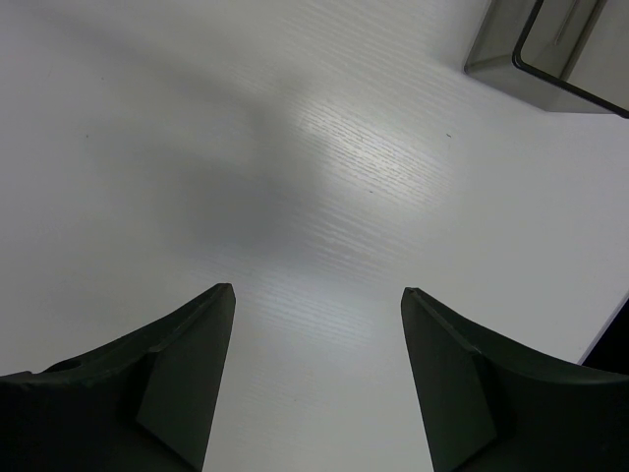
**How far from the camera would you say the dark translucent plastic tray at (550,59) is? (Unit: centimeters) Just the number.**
24.9

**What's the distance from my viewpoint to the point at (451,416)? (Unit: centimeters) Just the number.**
9.3

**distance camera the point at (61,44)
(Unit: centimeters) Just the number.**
21.7

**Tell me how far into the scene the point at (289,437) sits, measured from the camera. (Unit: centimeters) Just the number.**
32.1

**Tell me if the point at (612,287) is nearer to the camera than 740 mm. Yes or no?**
Yes.

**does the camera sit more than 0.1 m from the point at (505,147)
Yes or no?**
Yes.

